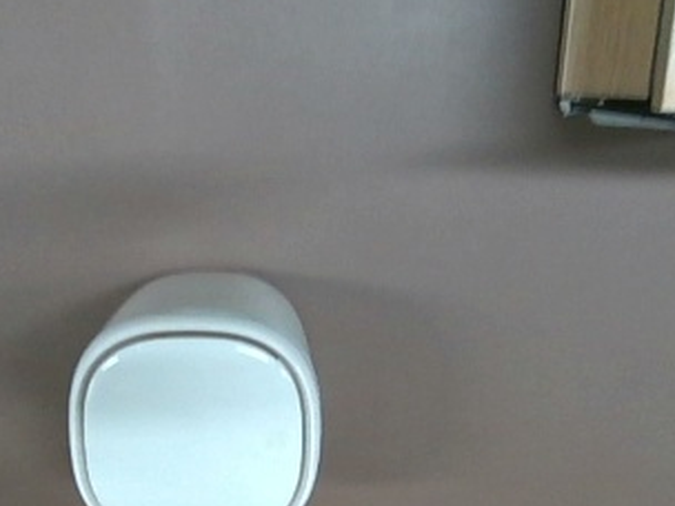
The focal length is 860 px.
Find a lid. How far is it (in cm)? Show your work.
Position in the image: (194, 420)
Edges: (83, 442), (307, 442)
Span in pixels = 307 - 83 = 224 px
Real span ~ 11.9 cm
Depth = focal length * real span / span in pixels = 860 * 11.9 / 224 = 45.7 cm
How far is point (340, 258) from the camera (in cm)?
56.9
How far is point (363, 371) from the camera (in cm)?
58.8
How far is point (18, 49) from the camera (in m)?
0.539
